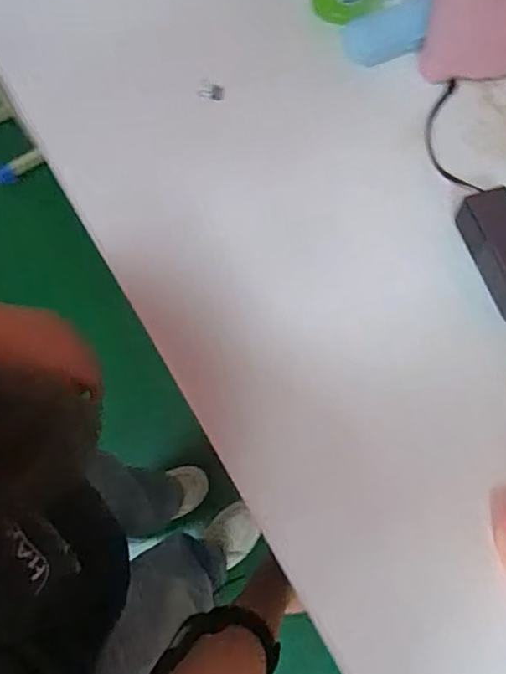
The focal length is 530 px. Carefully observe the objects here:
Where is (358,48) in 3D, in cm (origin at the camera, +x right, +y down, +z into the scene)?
(13.6, -37.8, 62.4)

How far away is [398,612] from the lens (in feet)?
1.682

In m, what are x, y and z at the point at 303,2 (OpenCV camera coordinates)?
(0.067, -0.454, 0.645)

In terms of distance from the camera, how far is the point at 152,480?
1361 millimetres

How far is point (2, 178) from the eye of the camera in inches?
70.29

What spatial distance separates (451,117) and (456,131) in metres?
0.024

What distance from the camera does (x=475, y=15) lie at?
1.762ft

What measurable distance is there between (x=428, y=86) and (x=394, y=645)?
1.979 ft

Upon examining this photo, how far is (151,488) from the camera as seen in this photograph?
4.445 ft

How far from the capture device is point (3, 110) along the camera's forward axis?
1.763 meters

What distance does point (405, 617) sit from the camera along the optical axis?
509 mm

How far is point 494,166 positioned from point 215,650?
1.839ft

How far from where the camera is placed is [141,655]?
654 mm

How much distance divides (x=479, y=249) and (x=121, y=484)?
813 mm

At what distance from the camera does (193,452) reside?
1434 millimetres

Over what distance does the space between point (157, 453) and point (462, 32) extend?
1.120 m

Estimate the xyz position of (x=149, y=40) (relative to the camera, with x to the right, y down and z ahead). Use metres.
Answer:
(-0.144, -0.418, 0.702)
